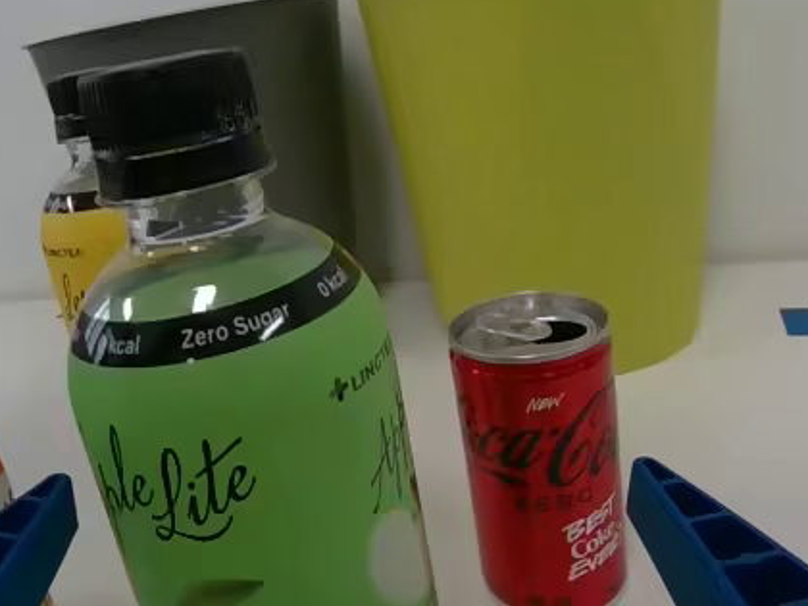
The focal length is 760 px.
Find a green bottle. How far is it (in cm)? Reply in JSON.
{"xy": [239, 410], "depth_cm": 12.0}
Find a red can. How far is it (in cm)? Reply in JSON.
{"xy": [537, 397], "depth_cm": 22.9}
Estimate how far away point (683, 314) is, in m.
0.417
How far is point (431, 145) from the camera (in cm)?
39.6
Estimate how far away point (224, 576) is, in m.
0.129
